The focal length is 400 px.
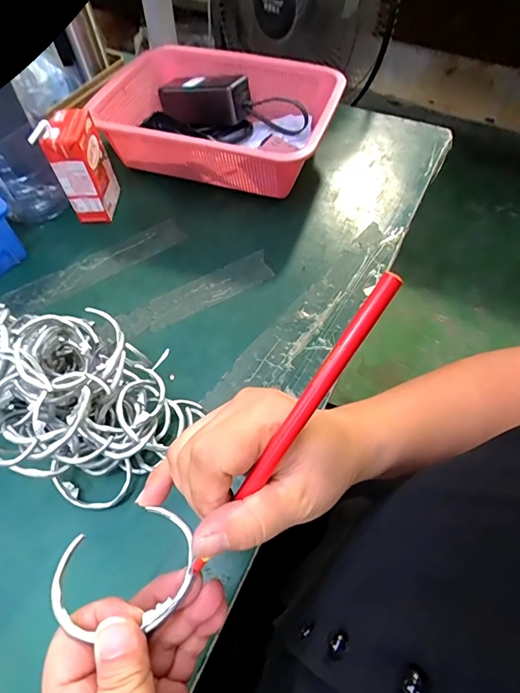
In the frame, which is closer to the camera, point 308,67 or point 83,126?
point 83,126

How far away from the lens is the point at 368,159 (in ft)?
1.813

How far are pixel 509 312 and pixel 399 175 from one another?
40.47 inches

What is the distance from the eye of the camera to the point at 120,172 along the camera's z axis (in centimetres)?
55.2

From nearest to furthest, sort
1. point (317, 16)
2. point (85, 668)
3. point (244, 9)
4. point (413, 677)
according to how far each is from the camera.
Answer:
point (413, 677) < point (85, 668) < point (317, 16) < point (244, 9)

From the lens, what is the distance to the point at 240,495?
0.185m

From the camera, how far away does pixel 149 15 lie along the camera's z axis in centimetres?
56.0

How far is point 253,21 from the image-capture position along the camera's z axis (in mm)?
700

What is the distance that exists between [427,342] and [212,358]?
1.027 meters

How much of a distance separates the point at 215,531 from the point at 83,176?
1.419 ft

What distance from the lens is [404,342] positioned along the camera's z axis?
124.2 centimetres

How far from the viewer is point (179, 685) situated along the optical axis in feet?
0.655

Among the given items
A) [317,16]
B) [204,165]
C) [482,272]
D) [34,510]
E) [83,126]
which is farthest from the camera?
[482,272]

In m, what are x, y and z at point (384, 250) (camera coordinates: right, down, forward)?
(0.147, -0.113, 0.472)

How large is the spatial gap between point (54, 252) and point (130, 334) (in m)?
0.160

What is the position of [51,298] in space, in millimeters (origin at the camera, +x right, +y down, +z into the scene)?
(-231, -53, 444)

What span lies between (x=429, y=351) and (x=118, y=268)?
40.86 inches

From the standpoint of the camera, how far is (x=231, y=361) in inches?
15.63

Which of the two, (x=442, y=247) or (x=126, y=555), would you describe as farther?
(x=442, y=247)

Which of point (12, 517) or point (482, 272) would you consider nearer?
point (12, 517)

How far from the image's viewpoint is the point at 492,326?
4.251 ft

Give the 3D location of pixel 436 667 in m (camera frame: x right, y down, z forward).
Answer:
(0.066, 0.119, 0.149)

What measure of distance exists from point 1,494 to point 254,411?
273mm
